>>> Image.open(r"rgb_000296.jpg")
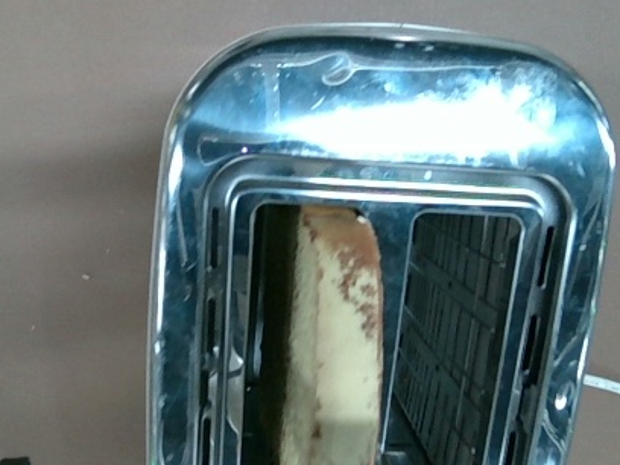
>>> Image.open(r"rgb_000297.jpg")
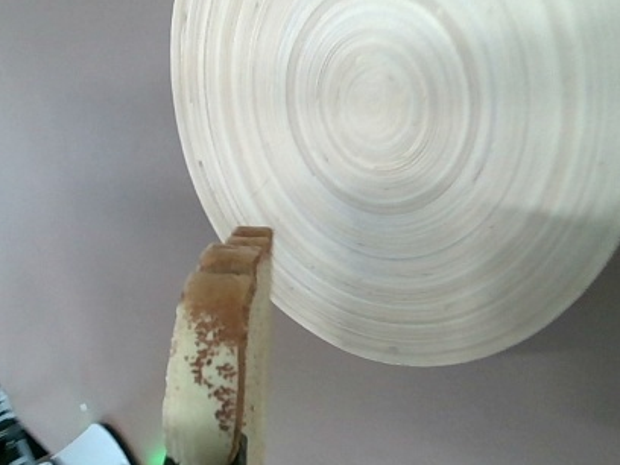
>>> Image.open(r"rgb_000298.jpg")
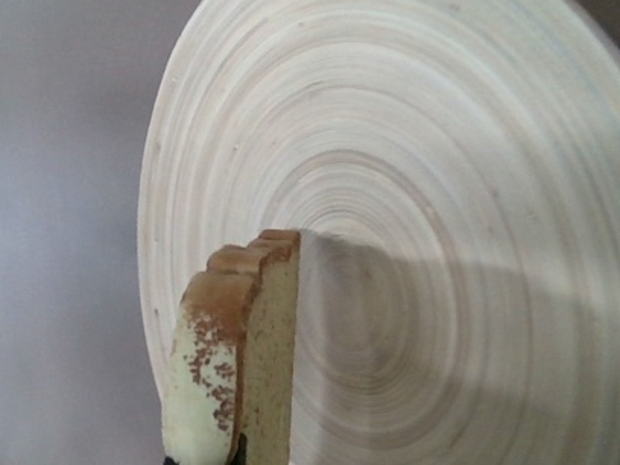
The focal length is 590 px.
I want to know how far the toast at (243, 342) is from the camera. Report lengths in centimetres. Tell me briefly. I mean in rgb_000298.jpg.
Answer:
14 cm or so.
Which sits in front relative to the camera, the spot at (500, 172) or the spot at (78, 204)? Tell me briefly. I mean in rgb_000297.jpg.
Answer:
The spot at (500, 172), I think.
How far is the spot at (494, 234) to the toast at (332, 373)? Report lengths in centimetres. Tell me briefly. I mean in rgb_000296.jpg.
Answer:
10 cm
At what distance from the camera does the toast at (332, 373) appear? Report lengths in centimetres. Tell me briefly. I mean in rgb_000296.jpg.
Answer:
Depth: 16 cm.
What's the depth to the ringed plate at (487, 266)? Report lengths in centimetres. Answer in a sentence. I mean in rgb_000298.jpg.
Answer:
It's roughly 20 cm from the lens.
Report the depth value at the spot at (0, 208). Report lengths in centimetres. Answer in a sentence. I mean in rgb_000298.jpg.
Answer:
It's about 89 cm away.
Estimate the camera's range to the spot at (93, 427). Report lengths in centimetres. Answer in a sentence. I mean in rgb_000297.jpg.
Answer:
It's about 85 cm away.
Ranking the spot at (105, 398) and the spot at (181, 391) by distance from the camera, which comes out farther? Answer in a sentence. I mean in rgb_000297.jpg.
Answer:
It's the spot at (105, 398).
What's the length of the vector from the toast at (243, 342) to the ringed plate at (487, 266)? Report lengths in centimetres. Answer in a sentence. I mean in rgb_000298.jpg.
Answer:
My estimate is 10 cm.
